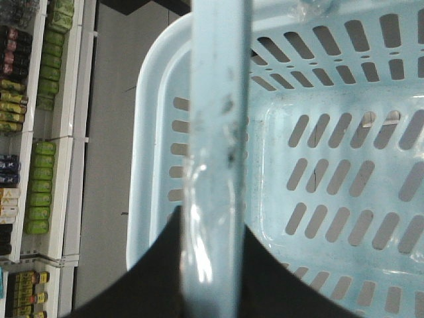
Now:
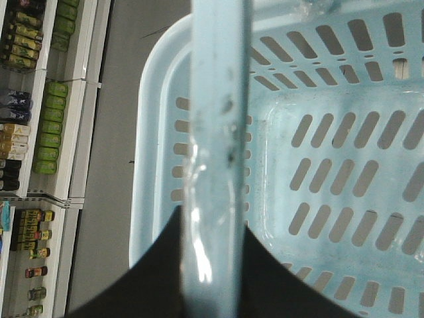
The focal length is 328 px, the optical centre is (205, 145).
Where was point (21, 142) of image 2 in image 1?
[11, 205]
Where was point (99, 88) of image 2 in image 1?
[86, 142]
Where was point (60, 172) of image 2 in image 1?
[53, 231]
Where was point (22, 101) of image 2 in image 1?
[10, 164]
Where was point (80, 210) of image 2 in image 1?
[75, 267]
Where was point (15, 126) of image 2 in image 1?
[4, 190]
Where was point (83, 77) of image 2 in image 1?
[70, 133]
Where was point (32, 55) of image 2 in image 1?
[17, 119]
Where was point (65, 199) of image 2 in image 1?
[59, 258]
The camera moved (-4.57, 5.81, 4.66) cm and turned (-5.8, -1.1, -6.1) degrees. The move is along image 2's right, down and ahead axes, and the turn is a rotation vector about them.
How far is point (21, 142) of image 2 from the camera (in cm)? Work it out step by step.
Match in image 1: (11, 205)
Lens distortion: small
Corrected for the turn = (11, 205) rotated by (5.8, 1.1, 6.1) degrees = (18, 151)
Shift in y = 151 - 142 = 9 px, too small to triangulate
Depth: about 218.7 cm
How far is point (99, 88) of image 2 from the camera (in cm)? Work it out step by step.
Match in image 1: (86, 142)
Lens distortion: small
Corrected for the turn = (86, 142) rotated by (5.8, 1.1, 6.1) degrees = (95, 96)
Shift in y = 96 - 88 = 8 px, too small to triangulate
Depth: about 247.2 cm
